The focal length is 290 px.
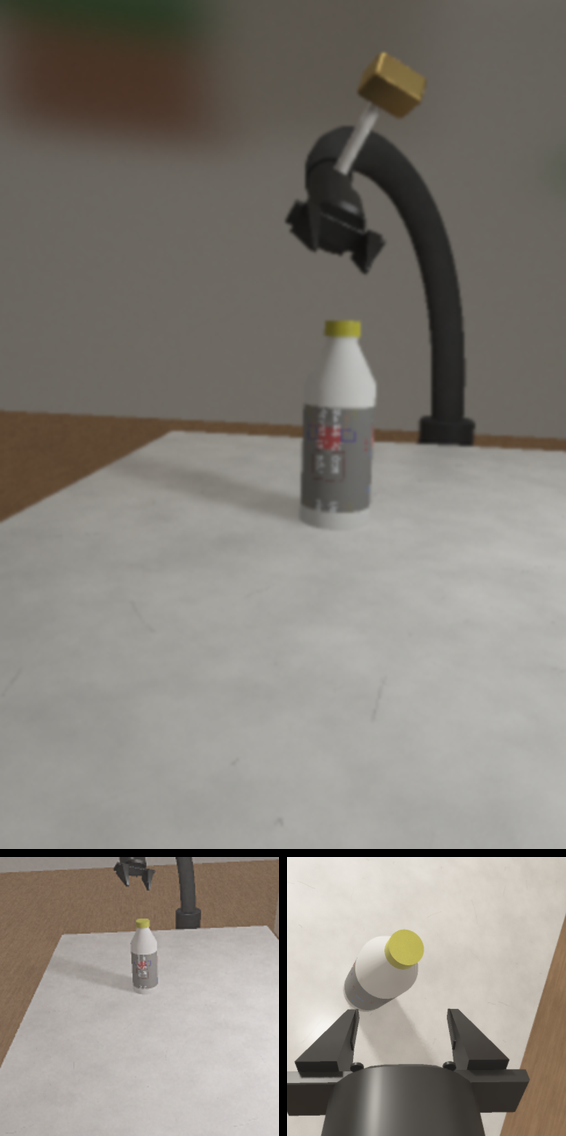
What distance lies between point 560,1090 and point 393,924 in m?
1.214

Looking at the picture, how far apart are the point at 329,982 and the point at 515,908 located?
34.9 cm

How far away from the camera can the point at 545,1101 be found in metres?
1.260

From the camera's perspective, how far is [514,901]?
1.698ft

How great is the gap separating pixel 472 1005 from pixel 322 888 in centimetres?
27.3

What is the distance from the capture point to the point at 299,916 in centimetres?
36.7

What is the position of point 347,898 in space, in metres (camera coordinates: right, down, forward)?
(-0.111, -0.137, 0.396)

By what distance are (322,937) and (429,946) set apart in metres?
0.156

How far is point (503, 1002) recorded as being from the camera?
0.468 metres

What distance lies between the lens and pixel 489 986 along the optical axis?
464 mm

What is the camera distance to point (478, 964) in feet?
1.518

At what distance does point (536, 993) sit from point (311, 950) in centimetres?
36.6

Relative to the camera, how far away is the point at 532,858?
1.822ft

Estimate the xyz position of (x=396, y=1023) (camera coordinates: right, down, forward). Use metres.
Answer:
(-0.042, 0.038, 0.392)

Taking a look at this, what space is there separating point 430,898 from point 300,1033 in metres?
0.278

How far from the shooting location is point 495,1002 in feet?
1.515

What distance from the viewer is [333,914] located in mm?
384

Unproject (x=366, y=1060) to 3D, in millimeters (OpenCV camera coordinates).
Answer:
(-78, 83, 367)
